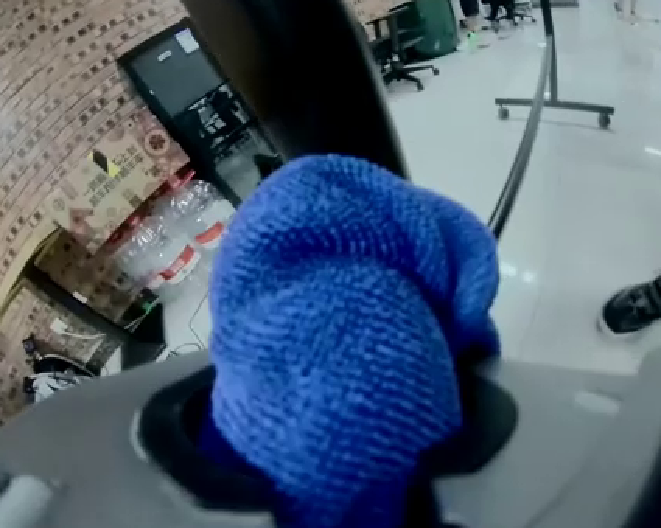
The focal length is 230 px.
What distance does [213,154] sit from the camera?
0.868m

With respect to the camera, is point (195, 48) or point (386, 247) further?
point (195, 48)

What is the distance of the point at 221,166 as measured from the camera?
91.1cm

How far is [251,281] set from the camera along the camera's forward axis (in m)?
0.068

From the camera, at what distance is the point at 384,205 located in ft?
0.232

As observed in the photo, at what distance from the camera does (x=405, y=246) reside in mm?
73

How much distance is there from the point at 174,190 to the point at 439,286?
105.4 centimetres

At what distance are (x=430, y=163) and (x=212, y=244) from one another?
1001 mm

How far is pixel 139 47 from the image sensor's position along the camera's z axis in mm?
496

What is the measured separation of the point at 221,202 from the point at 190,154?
25.5 centimetres

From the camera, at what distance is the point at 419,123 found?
112.1 cm

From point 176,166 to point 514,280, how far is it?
120.0 centimetres

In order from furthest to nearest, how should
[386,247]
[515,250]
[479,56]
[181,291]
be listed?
[479,56], [181,291], [515,250], [386,247]

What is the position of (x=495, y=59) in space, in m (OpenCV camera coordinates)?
(1.367, -1.568, 1.245)

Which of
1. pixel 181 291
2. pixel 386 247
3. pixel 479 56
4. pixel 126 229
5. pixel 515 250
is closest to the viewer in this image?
pixel 386 247

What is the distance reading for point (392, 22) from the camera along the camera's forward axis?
1.036 meters

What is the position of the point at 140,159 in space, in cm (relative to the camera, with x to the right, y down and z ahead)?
(-73.6, -38.4, 69.4)

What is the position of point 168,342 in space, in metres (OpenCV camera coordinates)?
(-0.737, 0.387, 0.954)

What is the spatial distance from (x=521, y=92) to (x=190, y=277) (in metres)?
1.951

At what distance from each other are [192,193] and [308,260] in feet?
3.297

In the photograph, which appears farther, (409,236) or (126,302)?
(126,302)

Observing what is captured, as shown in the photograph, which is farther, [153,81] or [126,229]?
[126,229]

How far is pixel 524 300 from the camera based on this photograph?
47.4cm
